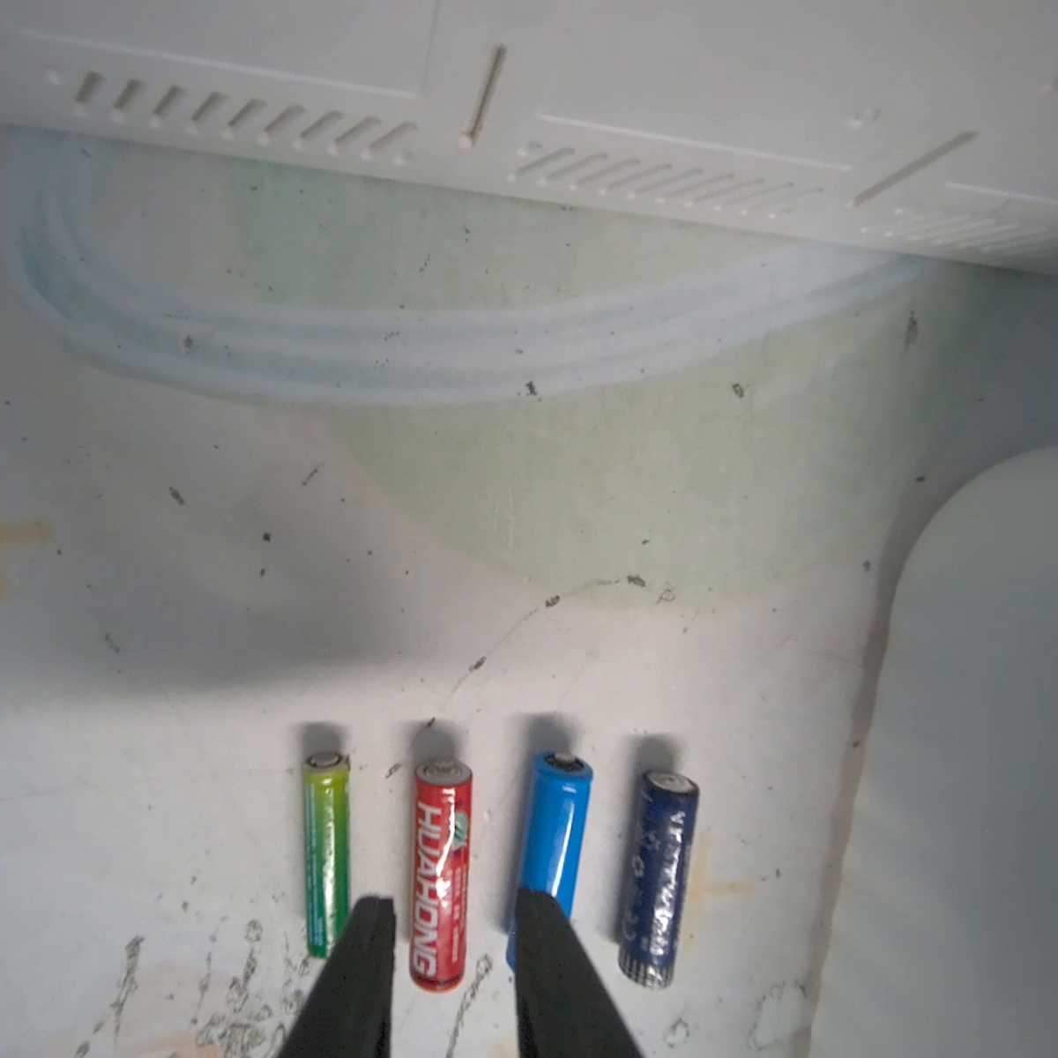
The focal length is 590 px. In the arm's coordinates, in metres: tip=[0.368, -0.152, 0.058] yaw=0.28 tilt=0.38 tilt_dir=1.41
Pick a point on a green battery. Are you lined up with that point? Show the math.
Green battery: at (328, 765)
Where the gripper would land: (428, 784)
Offset right in the image ≈ -0.022 m
Offset up in the image ≈ 0.003 m
Image right, in the arm's axes = (cos(yaw), sin(yaw)) = (cos(0.28), sin(0.28)) = (0.961, 0.276)
Image up, in the arm's axes = (-sin(yaw), cos(yaw)) = (-0.276, 0.961)
Move = offset right × image right + offset up × image up = -0.022 × (0.961, 0.276) + 0.003 × (-0.276, 0.961) = (-0.022, -0.003) m
Target = tip + move = (0.368, -0.152) + (-0.022, -0.003) = (0.346, -0.155) m
Length of the move = √((-0.022)² + (-0.003)²) = 0.022 m
Lined up (within 0.02 m)? 0.022 ≥ 0.02, so no
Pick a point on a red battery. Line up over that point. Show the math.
Red battery: at (440, 777)
Where the gripper would land: (428, 784)
Offset right in the image ≈ 0.002 m
Offset up in the image ≈ 0.000 m
Image right, in the arm's axes = (cos(yaw), sin(yaw)) = (cos(0.28), sin(0.28)) = (0.961, 0.276)
Image up, in the arm's axes = (-sin(yaw), cos(yaw)) = (-0.276, 0.961)
Move = offset right × image right + offset up × image up = 0.002 × (0.961, 0.276) + 0.000 × (-0.276, 0.961) = (0.002, 0.001) m
Target = tip + move = (0.368, -0.152) + (0.002, 0.001) = (0.370, -0.151) m
Length of the move = √(0.002² + 0.001²) = 0.002 m
Lined up to begin with (within 0.02 m)? 0.002 < 0.02, so yes
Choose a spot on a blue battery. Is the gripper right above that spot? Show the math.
Blue battery: at (651, 920)
Where the gripper would land: (428, 784)
Offset right in the image ≈ 0.053 m
Offset up in the image ≈ -0.036 m
Image right, in the arm's axes = (cos(yaw), sin(yaw)) = (cos(0.28), sin(0.28)) = (0.961, 0.276)
Image up, in the arm's axes = (-sin(yaw), cos(yaw)) = (-0.276, 0.961)
Move = offset right × image right + offset up × image up = 0.053 × (0.961, 0.276) + (-0.036) × (-0.276, 0.961) = (0.061, -0.020) m
Target = tip + move = (0.368, -0.152) + (0.061, -0.020) = (0.429, -0.172) m
Length of the move = √(0.061² + (-0.020)²) = 0.064 m
Lined up (within 0.02 m)? 0.064 ≥ 0.02, so no
